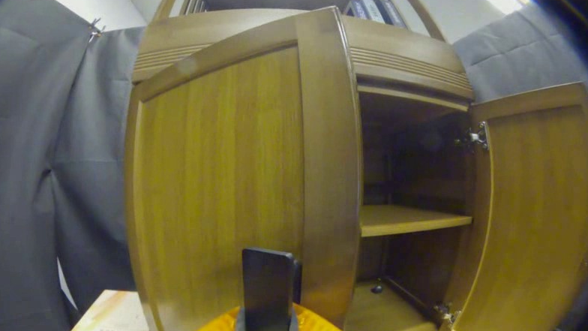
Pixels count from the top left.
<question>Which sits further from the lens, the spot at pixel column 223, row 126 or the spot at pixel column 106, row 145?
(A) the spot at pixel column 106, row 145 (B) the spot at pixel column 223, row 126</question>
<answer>(A)</answer>
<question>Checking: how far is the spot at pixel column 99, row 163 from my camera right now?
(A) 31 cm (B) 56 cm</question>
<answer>(A)</answer>
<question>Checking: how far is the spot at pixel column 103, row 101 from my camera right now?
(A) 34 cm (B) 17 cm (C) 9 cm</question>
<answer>(A)</answer>
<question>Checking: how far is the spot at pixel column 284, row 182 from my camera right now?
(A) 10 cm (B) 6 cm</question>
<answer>(A)</answer>
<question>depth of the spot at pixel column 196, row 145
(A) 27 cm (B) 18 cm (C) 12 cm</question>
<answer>(C)</answer>
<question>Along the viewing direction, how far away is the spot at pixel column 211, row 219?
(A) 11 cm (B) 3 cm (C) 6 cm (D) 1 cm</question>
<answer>(A)</answer>
